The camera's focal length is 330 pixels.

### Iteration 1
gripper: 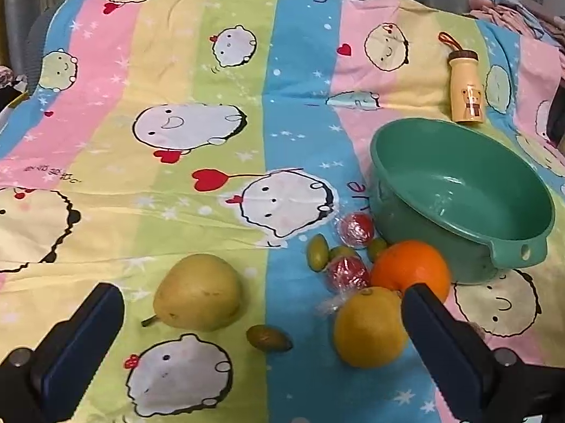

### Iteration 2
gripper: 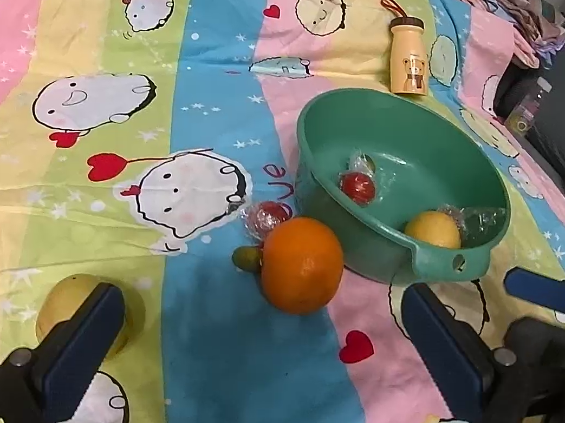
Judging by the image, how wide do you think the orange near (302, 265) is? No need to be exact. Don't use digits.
five centimetres
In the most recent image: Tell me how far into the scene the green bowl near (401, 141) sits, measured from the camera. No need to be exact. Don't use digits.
thirty-five centimetres
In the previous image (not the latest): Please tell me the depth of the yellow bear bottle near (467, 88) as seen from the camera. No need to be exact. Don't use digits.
fifty-one centimetres
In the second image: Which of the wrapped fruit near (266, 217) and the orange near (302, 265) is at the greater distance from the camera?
the wrapped fruit
